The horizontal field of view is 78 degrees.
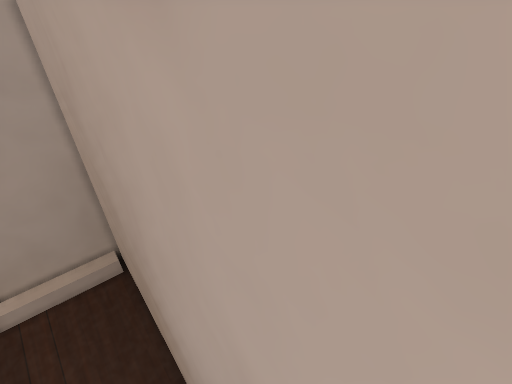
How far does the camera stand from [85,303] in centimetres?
174.7

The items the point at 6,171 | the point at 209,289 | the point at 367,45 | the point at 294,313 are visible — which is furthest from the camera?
the point at 6,171

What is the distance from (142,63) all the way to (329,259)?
19.8cm

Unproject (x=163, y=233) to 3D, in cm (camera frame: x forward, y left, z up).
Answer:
(44.3, 12.9, -5.8)

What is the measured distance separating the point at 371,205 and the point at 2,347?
2092 millimetres

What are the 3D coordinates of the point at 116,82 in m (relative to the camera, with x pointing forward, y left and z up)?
(0.326, 0.144, 0.113)

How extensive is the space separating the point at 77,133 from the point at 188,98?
40.53 inches

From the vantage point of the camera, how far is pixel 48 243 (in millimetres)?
1597

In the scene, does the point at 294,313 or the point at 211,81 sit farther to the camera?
the point at 294,313

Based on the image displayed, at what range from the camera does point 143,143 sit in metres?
0.332

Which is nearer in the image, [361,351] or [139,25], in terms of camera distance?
[361,351]

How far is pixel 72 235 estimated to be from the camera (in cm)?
165.5

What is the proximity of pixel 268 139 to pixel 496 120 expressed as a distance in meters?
0.085

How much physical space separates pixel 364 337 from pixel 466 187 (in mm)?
87

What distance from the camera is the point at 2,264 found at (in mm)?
1513

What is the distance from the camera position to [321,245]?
136 millimetres

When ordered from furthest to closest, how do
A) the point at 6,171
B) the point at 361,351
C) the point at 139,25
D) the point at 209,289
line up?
the point at 6,171
the point at 209,289
the point at 139,25
the point at 361,351

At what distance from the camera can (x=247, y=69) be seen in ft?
0.428

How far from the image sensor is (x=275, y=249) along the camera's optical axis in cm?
17.4

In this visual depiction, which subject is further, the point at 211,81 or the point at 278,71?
the point at 211,81

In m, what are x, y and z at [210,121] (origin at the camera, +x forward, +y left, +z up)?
(0.178, 0.026, 0.040)

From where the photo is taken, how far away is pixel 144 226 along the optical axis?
0.577m
